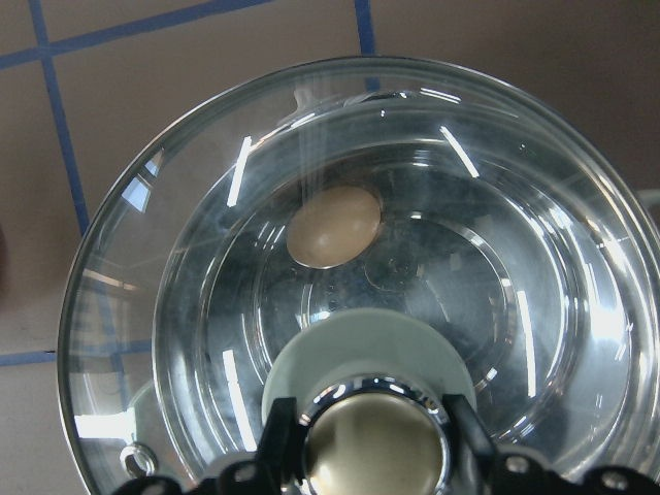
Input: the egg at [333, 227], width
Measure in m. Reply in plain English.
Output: The span of the egg at [333, 227] from edge to edge is 0.057 meters.
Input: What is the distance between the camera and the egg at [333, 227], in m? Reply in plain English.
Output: In camera coordinates, the egg at [333, 227] has a depth of 0.270 meters.
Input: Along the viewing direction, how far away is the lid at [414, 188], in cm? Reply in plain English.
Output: The lid at [414, 188] has a depth from the camera of 26.2 centimeters.
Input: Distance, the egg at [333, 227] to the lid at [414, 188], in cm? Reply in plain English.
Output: The straight-line distance between the egg at [333, 227] and the lid at [414, 188] is 5.0 centimeters.
